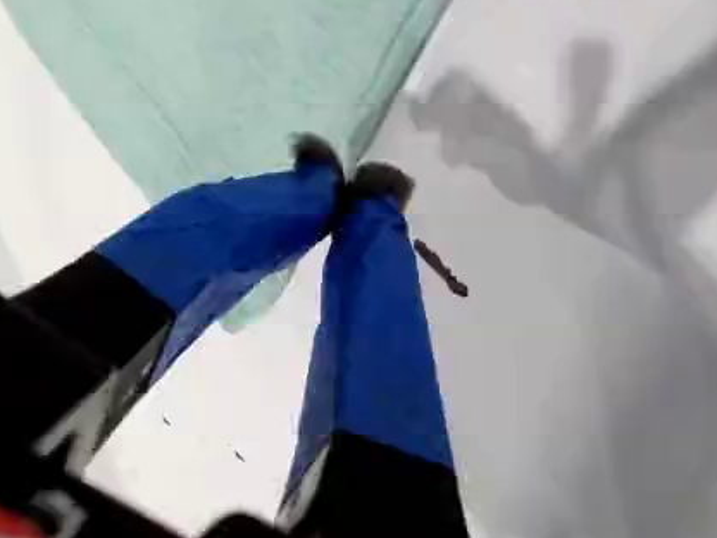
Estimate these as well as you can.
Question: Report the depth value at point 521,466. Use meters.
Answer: 0.198 meters

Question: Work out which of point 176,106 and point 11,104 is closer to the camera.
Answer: point 176,106

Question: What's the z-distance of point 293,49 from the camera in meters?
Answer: 0.219 meters

